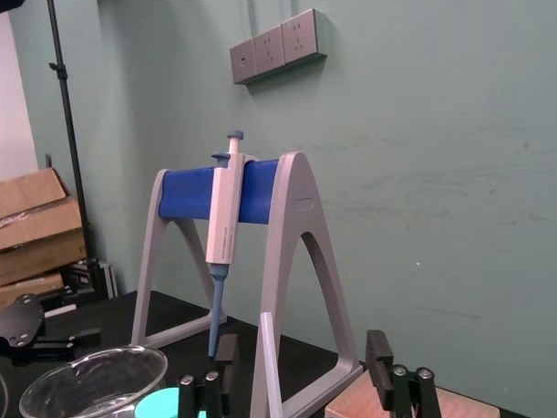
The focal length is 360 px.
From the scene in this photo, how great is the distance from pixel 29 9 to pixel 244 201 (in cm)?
233.0

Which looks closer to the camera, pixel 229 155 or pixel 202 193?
pixel 229 155

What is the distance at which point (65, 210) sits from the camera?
168.8 cm

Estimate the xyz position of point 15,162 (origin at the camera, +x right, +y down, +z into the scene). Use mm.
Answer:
(-1681, -294, 2290)

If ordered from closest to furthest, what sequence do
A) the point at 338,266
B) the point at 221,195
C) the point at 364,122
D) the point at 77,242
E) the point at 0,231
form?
the point at 221,195
the point at 364,122
the point at 338,266
the point at 0,231
the point at 77,242

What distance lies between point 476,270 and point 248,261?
579 millimetres

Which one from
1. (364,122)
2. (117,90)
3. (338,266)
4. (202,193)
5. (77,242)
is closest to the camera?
(202,193)

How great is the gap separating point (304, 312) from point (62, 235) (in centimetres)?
135.2

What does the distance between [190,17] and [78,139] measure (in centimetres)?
105.1

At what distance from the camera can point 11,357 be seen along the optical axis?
341mm

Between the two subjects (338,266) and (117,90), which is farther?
(117,90)

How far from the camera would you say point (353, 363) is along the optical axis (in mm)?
426

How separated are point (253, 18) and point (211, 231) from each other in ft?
2.285

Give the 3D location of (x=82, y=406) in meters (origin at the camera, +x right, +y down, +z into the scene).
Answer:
(-0.156, 0.157, 0.280)

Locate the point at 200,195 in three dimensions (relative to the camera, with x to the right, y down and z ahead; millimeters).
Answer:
(-103, -17, 475)

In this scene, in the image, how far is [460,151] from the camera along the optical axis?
60.9 centimetres

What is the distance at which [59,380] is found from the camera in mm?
273

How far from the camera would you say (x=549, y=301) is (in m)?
0.548

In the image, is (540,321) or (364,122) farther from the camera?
(364,122)

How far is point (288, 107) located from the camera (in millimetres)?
849

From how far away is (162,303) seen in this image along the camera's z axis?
0.765m

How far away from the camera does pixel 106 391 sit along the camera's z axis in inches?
11.51

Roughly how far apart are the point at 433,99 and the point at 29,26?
2344mm
